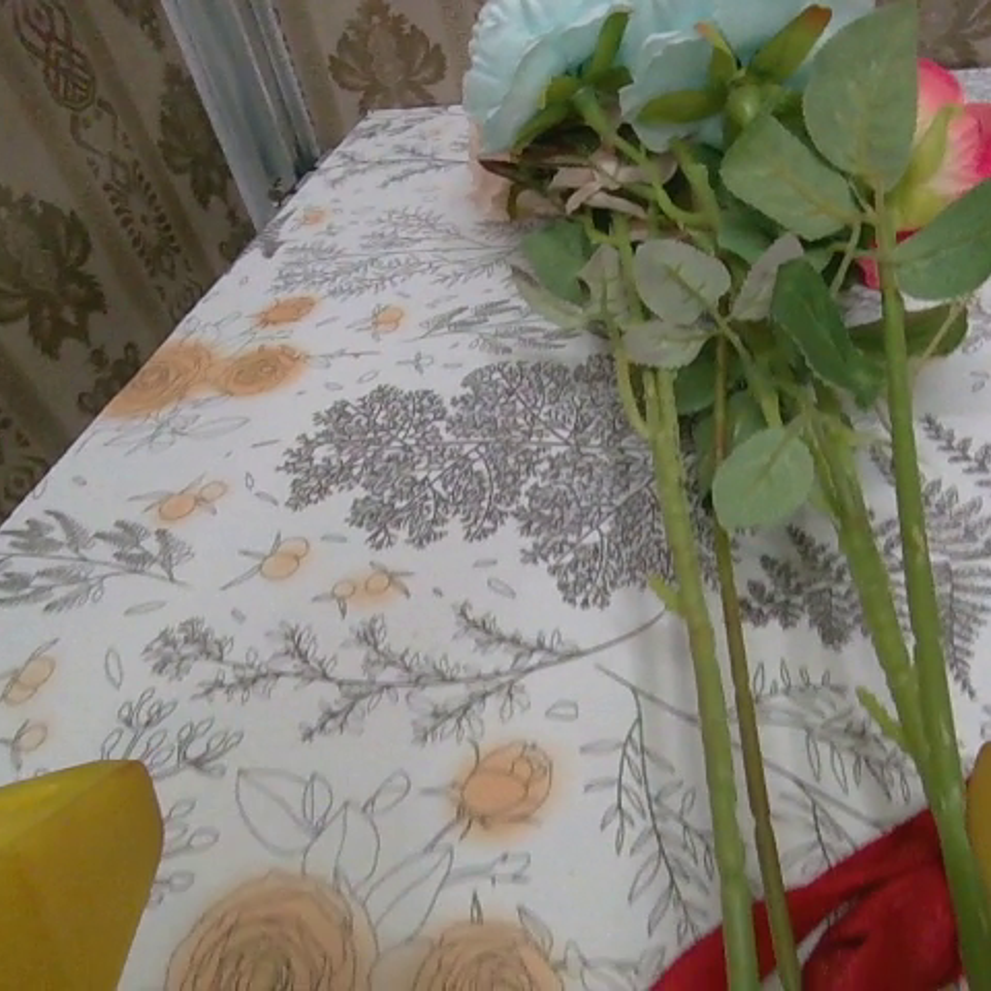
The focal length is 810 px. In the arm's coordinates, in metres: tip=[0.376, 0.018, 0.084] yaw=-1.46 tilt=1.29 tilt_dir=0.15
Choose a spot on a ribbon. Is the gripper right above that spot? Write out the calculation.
Ribbon: pixel (864, 919)
Where the gripper would land: (604, 979)
Offset right in the image: about 0.045 m
Offset up in the image: about 0.005 m
Image right, in the arm's axes = (cos(yaw), sin(yaw)) = (cos(-1.46), sin(-1.46)) = (0.111, -0.994)
Image up, in the arm's axes = (-sin(yaw), cos(yaw)) = (0.994, 0.111)
Move = offset right * image right + offset up * image up = 0.045 * (0.111, -0.994) + 0.005 * (0.994, 0.111) = (0.010, -0.044) m
Target = tip + move = (0.376, 0.018) + (0.010, -0.044) = (0.386, -0.026) m
Distance to move = sqrt(0.010^2 + (-0.044)^2) = 0.045 m
Lined up (within 0.02 m)? 0.045 >= 0.02, so no
